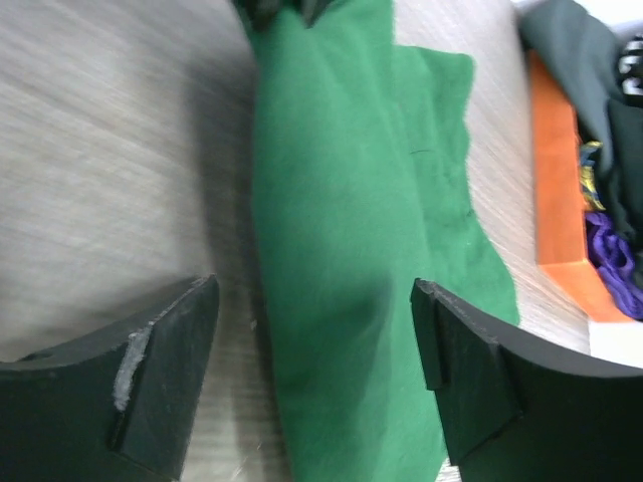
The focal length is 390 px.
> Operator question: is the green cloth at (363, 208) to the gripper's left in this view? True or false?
false
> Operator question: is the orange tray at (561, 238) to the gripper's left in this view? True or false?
false
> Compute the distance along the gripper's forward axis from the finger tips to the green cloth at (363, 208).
2.9 centimeters from the fingertips.
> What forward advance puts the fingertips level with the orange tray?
Approx. 20.4 centimeters.
